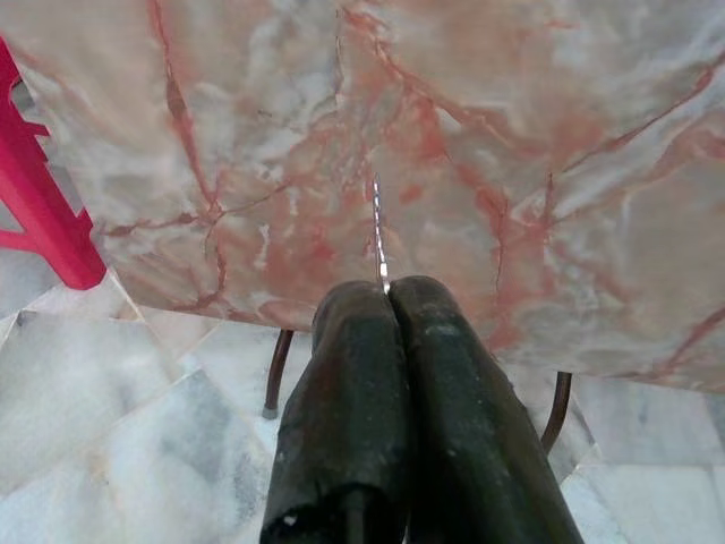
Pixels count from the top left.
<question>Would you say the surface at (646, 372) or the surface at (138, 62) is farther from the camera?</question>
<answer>The surface at (646, 372).</answer>
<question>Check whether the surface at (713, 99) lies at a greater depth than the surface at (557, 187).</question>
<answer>Nope.</answer>
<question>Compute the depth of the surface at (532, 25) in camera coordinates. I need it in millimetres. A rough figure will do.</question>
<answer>298 millimeters.</answer>
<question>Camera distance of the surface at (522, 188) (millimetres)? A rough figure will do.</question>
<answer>404 millimeters.</answer>
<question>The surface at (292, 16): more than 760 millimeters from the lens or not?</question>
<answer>Nope.</answer>
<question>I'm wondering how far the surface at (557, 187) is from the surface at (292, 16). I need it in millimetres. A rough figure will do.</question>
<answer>256 millimeters.</answer>
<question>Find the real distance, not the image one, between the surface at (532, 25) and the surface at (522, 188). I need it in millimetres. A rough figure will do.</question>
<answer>142 millimeters.</answer>
